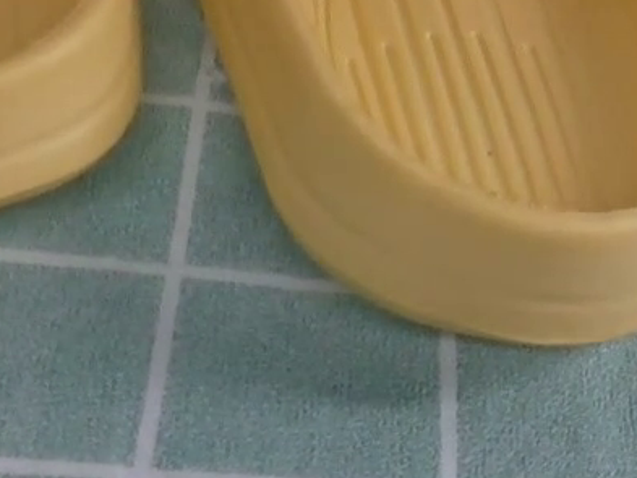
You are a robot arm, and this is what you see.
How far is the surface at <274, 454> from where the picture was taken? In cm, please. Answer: about 23 cm
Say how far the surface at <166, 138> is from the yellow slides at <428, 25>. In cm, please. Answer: about 5 cm
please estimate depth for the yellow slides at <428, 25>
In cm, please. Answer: about 27 cm
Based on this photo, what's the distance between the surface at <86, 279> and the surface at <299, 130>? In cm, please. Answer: about 4 cm
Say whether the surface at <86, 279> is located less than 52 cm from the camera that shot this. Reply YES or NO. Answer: YES
